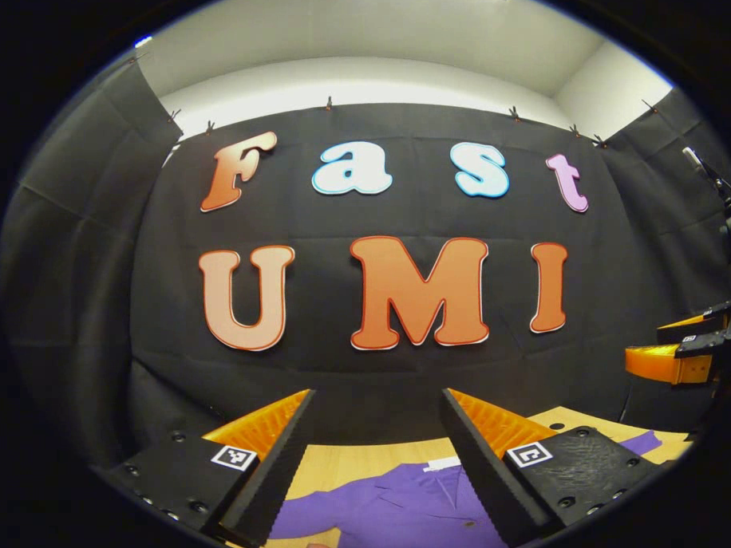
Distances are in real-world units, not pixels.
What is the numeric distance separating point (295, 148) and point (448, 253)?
65.6cm

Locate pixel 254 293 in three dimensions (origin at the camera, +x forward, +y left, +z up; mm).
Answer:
(692, 322, -63)

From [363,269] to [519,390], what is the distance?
26.36 inches

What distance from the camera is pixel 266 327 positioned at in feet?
2.20

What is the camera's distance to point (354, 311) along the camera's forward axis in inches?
26.21

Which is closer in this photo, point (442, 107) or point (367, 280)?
point (367, 280)

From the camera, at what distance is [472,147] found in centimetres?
74.7

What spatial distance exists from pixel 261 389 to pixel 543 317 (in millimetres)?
915

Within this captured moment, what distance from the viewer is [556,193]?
28.34 inches

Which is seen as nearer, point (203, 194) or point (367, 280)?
point (367, 280)

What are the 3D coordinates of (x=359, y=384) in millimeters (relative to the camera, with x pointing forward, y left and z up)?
(646, 19, -347)

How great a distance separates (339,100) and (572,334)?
4.571 feet

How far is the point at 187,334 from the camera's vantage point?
2.267 ft

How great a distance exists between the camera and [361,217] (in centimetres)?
70.7

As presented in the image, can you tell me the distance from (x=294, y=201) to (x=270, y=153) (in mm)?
281

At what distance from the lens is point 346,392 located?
64.6 cm

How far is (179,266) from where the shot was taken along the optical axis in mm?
733

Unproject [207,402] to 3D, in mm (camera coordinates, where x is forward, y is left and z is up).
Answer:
(652, 554, -494)

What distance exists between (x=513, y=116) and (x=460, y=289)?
933 millimetres

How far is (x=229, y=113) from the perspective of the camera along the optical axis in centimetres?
91.3

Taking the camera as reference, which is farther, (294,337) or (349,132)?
(349,132)
